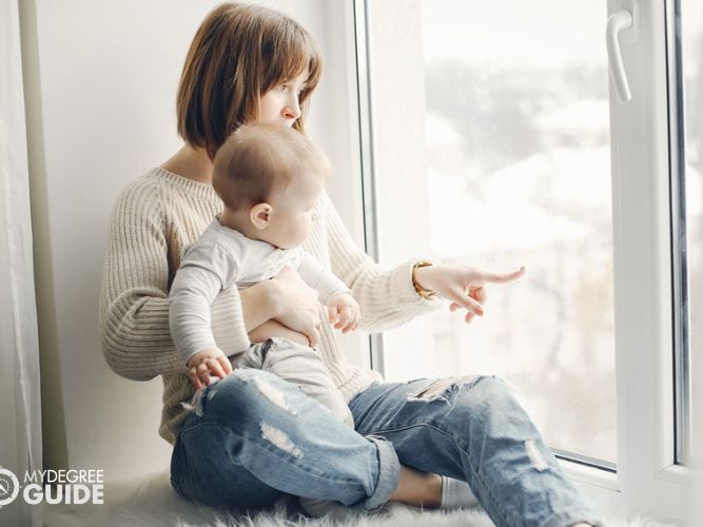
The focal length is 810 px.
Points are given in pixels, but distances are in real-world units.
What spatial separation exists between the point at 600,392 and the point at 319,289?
19.2 inches

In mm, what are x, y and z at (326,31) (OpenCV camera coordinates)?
(-53, -491, 1717)

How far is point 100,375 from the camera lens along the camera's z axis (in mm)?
1449

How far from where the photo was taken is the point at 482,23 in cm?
147

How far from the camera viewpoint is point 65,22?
1403 mm

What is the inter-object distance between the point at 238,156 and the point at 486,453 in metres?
0.53

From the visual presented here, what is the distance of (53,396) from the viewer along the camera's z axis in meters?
1.44

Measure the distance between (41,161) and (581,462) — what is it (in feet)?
3.41

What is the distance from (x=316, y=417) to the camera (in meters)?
1.07

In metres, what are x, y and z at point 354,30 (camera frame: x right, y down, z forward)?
(0.01, -0.48, 1.69)

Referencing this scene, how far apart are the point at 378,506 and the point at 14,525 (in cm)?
55

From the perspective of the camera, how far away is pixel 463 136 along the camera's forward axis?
153cm

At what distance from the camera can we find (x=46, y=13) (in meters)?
1.38

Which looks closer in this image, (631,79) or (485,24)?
(631,79)

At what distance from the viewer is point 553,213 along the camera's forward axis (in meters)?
1.37

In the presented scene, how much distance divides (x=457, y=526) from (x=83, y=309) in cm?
77

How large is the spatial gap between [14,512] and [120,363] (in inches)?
10.6

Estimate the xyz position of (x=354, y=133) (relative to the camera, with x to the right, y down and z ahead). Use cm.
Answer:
(1, -27, 169)

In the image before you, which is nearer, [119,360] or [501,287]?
[119,360]

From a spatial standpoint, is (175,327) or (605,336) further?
(605,336)

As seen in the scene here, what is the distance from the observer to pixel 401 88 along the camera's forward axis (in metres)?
1.68
